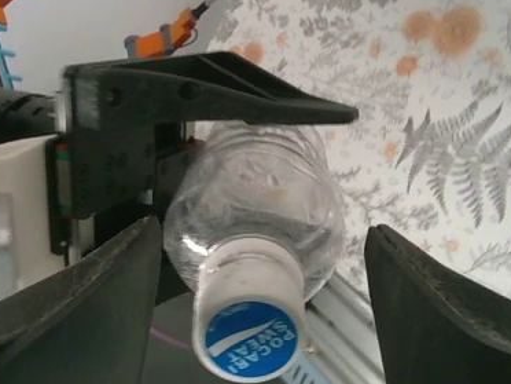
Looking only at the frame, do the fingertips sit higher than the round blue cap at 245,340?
Yes.
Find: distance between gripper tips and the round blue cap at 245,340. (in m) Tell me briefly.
The round blue cap at 245,340 lies roughly 0.034 meters from the fingertips.
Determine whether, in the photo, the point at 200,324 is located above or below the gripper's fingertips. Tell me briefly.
In the photo, the point at 200,324 is below the gripper's fingertips.
